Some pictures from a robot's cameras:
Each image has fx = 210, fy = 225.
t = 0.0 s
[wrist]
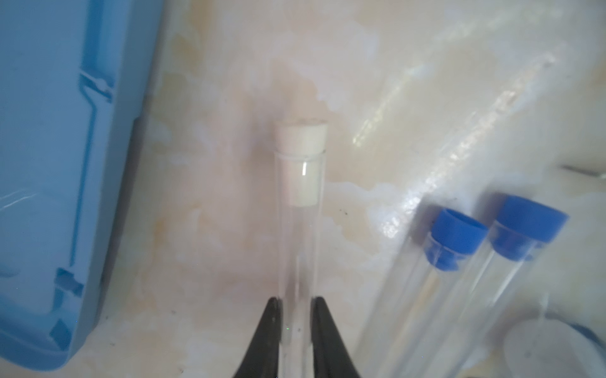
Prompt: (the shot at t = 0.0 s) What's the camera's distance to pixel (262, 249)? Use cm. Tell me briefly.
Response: The scene depth at pixel (262, 249) is 10.3 cm.

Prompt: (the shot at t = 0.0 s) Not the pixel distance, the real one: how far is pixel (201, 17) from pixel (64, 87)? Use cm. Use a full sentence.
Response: Pixel (64, 87) lies at a distance from pixel (201, 17) of about 6.3 cm.

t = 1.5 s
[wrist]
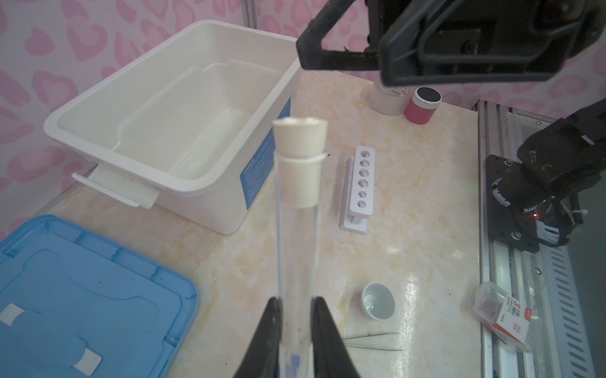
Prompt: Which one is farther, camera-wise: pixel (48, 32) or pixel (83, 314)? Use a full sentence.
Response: Of pixel (48, 32) and pixel (83, 314), the camera is farther from pixel (48, 32).

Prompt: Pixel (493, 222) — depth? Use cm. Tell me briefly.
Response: The picture puts pixel (493, 222) at a depth of 37.4 cm.

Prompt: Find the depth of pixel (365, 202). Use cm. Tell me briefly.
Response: Pixel (365, 202) has a depth from the camera of 34.4 cm.

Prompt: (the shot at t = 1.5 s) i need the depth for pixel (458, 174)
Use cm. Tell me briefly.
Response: The distance between the lens and pixel (458, 174) is 44.3 cm.

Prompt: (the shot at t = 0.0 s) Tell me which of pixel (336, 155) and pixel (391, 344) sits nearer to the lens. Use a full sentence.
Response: Of pixel (336, 155) and pixel (391, 344), the shallower in depth is pixel (336, 155).

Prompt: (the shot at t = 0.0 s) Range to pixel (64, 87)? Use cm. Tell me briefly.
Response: Pixel (64, 87) has a depth from the camera of 8.6 cm.

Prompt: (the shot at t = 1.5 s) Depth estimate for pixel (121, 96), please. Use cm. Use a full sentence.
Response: From where the picture was taken, pixel (121, 96) is about 31.2 cm away.

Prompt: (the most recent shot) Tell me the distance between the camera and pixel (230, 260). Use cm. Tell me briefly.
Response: Looking through the camera, pixel (230, 260) is about 33.8 cm away.

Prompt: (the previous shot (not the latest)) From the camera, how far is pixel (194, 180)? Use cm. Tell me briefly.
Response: Measured from the camera, pixel (194, 180) is 9.7 cm away.

